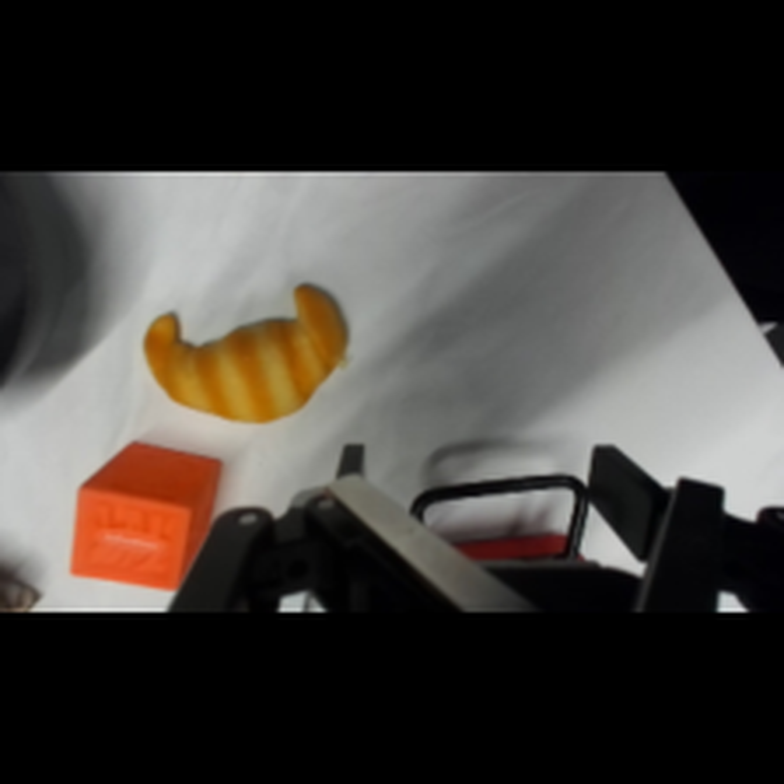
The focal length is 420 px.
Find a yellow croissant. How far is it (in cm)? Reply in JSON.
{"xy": [250, 362], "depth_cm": 22.1}
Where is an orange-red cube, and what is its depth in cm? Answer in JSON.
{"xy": [148, 512], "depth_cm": 21.6}
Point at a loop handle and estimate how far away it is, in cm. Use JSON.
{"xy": [509, 505], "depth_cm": 28.9}
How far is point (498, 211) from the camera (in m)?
0.228
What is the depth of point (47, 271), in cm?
18.3
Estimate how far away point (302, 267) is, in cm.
22.9
